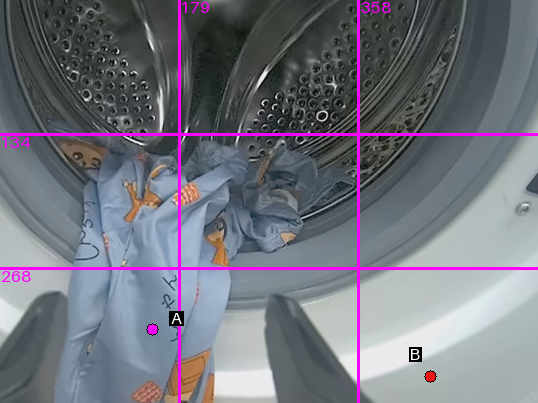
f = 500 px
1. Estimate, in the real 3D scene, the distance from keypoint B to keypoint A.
8.6 inches
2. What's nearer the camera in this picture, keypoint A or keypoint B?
keypoint A
